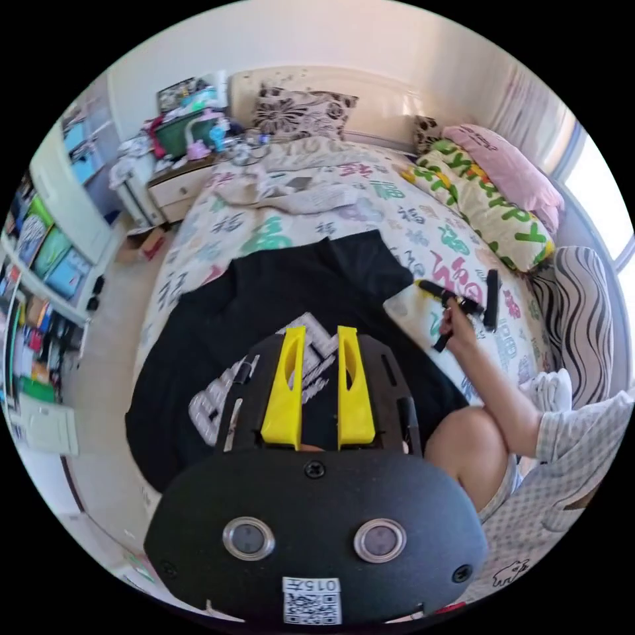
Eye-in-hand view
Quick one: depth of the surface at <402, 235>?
approx. 60.0 cm
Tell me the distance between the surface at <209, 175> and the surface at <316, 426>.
approx. 148.5 cm
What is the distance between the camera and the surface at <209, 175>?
approx. 86.2 cm
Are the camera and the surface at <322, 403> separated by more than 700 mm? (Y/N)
N
